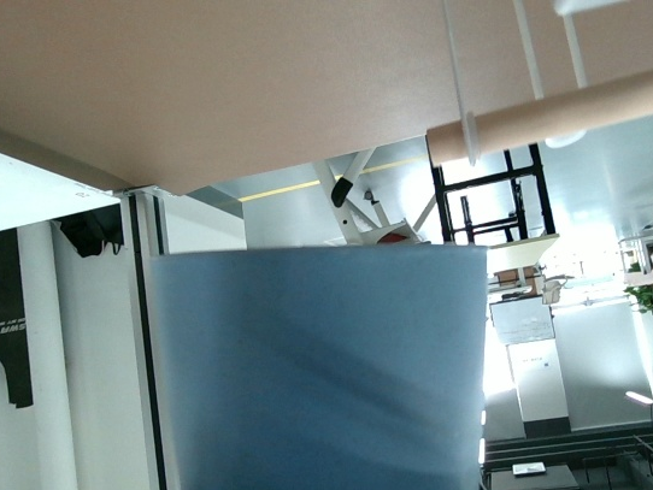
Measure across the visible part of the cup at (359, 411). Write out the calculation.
True span ≈ 8.9 cm
Edge pixels: (171, 411), (481, 411)
Span in the image = 481 - 171 = 310 px
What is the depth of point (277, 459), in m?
0.119
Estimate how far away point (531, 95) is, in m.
0.497
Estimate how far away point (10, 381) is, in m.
1.773
